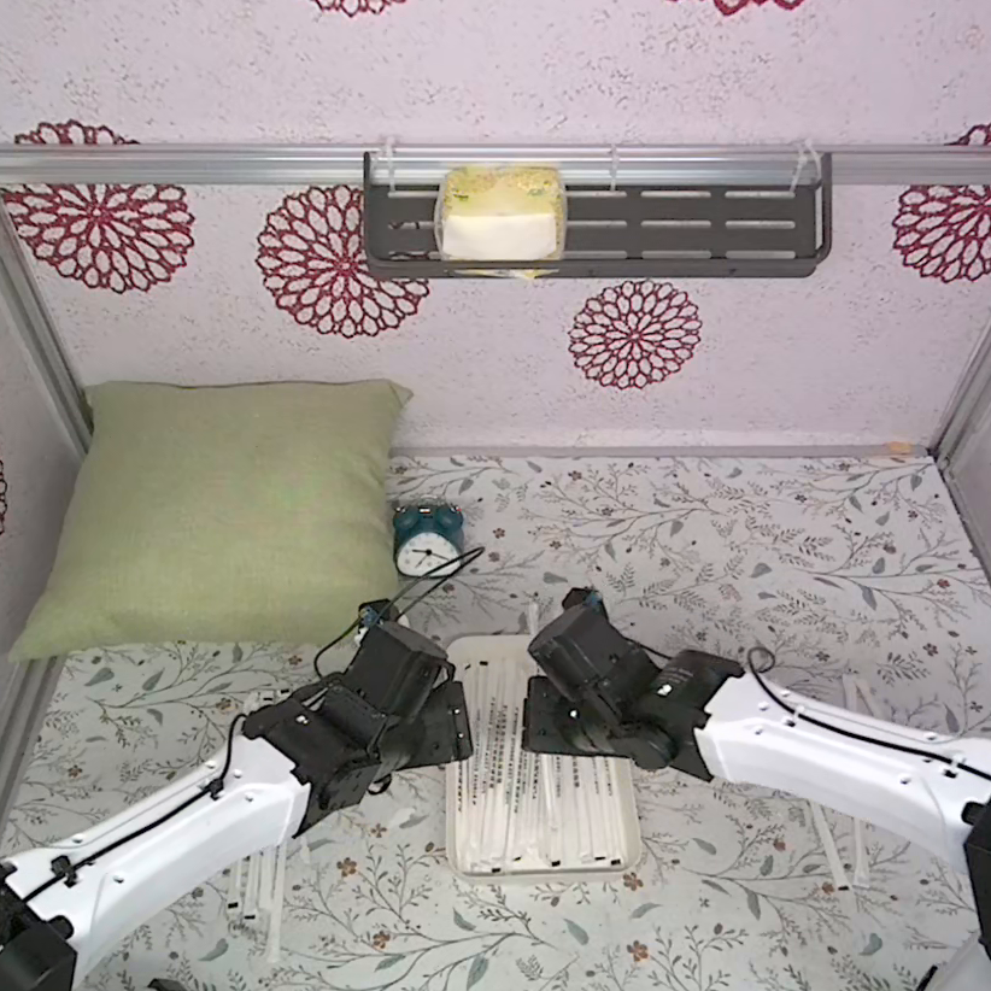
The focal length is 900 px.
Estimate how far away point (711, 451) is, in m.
1.26
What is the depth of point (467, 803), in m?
0.91
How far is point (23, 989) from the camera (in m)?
0.41
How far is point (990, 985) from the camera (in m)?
0.55
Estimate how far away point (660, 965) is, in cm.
82.2
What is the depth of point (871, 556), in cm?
113.1
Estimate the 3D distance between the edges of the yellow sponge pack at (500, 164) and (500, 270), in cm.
10.9
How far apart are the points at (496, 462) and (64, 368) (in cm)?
57.0
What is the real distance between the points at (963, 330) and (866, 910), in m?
0.73
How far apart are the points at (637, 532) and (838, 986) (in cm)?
55.1
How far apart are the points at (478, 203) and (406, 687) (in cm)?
52.4
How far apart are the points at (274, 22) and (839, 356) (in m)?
0.78
